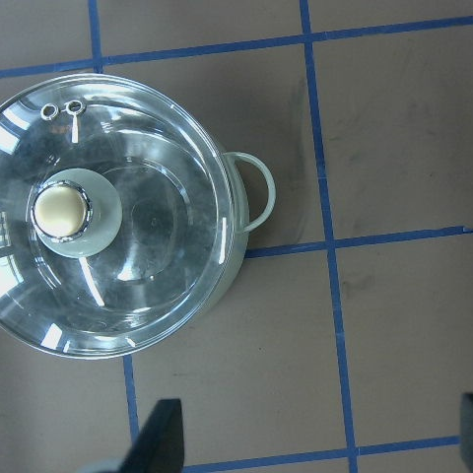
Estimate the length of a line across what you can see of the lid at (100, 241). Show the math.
Real size ≈ 24.0 cm
Opposite edges: (100, 75), (100, 357)
Size in the image = 357 − 75 = 282 px
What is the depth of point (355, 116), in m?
0.521
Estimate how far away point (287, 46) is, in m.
0.521
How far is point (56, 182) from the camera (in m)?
0.332
